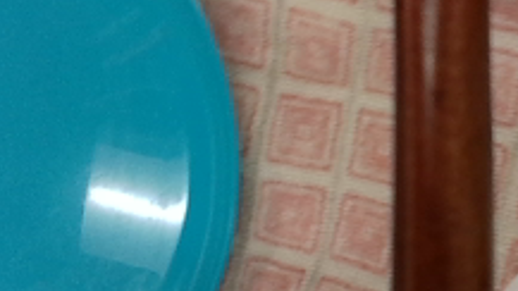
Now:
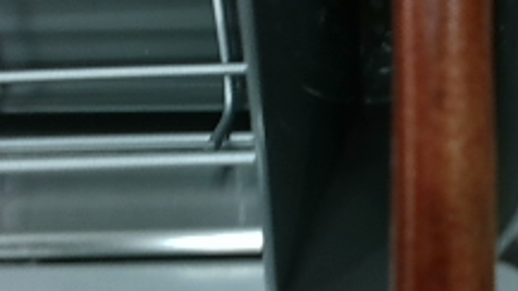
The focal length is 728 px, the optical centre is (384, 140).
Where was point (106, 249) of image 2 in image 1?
out of view
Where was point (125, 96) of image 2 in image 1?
out of view
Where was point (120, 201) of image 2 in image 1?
out of view
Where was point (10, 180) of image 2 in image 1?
out of view
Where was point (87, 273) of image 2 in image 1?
out of view
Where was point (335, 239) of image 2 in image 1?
out of view
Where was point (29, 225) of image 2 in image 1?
out of view
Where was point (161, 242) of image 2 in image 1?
out of view
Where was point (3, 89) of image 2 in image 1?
out of view
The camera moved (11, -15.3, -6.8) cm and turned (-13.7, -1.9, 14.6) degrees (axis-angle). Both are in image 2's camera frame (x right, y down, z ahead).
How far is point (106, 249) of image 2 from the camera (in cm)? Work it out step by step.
Same point in image 1: out of view, so can't triangulate
Depth by eye ≈ 18.2 cm
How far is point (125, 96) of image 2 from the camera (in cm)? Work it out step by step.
Same point in image 1: out of view, so can't triangulate
Depth by eye ≈ 25.2 cm
